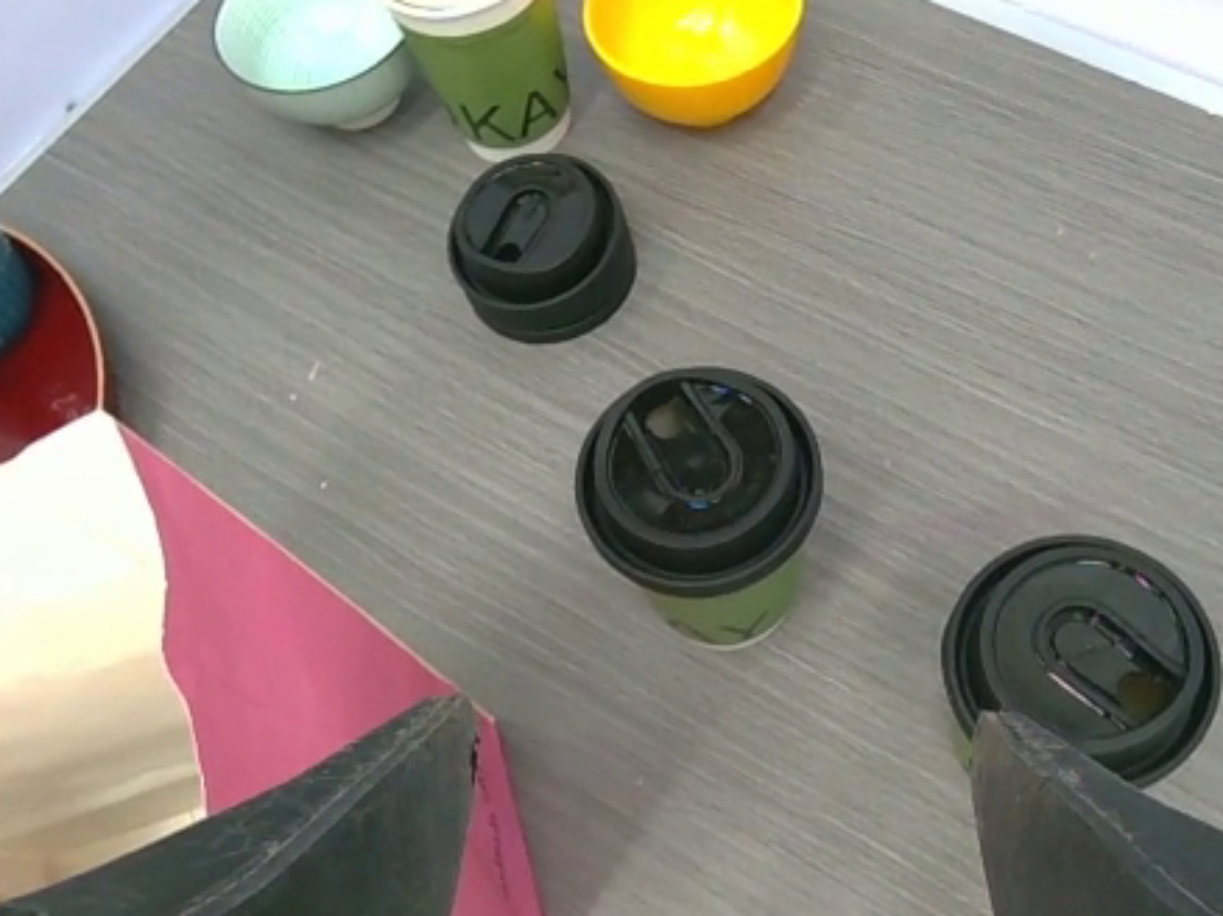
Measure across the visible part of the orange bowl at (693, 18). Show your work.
Physical span ≈ 10.6 cm
Opposite edges: (587, 32), (797, 32)
Apparent span = 797 − 587 = 210 px
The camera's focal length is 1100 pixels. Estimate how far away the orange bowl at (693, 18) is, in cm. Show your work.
Distance = focal length × physical span ÷ apparent span = 1100 × 10.6 ÷ 210 = 55.5 cm
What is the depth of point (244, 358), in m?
0.563
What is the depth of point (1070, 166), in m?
0.561
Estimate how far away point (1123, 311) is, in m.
0.527
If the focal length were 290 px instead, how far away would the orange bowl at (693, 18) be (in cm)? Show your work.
Distance = focal length × physical span ÷ apparent span = 290 × 10.6 ÷ 210 = 14.6 cm
